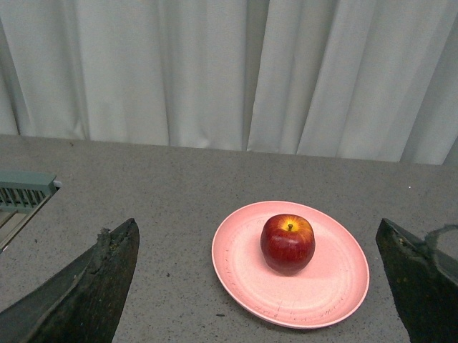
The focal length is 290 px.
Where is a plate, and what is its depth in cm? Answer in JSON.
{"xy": [336, 286], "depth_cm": 39.9}
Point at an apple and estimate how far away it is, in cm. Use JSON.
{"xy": [288, 244], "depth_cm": 37.8}
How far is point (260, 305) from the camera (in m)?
0.370
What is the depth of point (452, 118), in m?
0.663
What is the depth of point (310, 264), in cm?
43.0
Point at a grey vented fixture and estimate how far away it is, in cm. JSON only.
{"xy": [21, 192], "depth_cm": 60.4}
